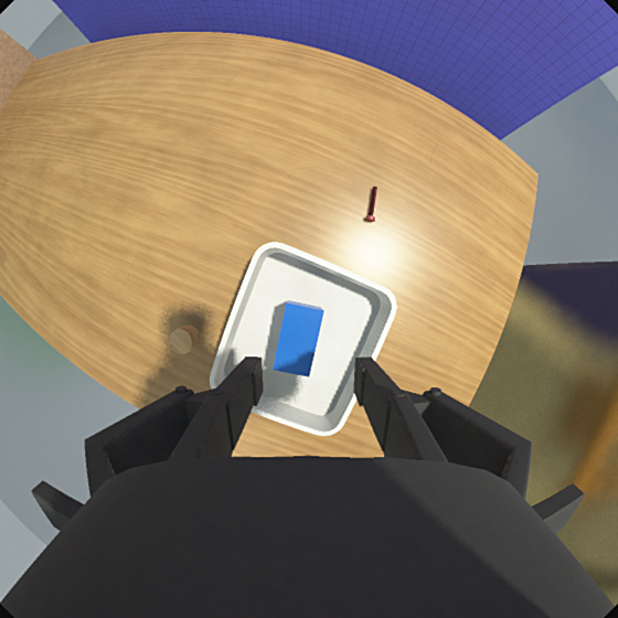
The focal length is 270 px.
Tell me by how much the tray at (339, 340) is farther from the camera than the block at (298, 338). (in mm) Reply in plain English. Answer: It's 39 mm deeper.
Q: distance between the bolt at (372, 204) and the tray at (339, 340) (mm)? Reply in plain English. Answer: It comes to 136 mm.
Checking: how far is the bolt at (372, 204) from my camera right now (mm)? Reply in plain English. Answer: Roughly 240 mm.
